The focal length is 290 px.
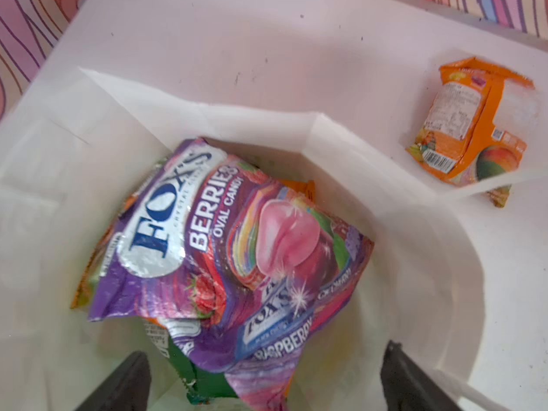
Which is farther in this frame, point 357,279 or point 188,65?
point 188,65

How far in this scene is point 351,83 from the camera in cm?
41.8

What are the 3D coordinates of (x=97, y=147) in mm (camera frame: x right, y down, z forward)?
(-107, -33, 172)

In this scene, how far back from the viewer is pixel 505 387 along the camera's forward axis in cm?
33.4

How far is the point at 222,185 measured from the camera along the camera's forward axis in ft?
0.527

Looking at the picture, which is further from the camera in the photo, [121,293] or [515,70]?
[515,70]

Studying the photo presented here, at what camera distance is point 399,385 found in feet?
0.281

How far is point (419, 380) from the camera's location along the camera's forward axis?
78 mm

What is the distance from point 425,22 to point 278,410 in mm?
502

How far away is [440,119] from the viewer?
355mm

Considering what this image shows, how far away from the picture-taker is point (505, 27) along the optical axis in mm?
438

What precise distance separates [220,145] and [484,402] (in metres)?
0.378

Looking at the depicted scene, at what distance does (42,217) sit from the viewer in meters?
0.160

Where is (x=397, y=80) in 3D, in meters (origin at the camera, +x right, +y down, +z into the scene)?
(0.172, -0.164, 0.415)

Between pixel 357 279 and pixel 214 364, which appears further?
pixel 357 279

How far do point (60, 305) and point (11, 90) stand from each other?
1.679 ft

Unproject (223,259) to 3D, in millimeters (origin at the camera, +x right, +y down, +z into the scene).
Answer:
(-27, 26, 150)

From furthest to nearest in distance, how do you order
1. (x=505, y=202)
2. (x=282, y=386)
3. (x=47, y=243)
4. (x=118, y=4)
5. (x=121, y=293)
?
(x=118, y=4), (x=505, y=202), (x=47, y=243), (x=121, y=293), (x=282, y=386)

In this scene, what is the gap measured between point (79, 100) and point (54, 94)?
1.1 centimetres

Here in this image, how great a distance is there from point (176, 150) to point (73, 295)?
0.110 metres

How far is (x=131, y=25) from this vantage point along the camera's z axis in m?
0.461

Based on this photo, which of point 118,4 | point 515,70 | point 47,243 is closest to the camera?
point 47,243

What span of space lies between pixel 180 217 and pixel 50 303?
0.319ft
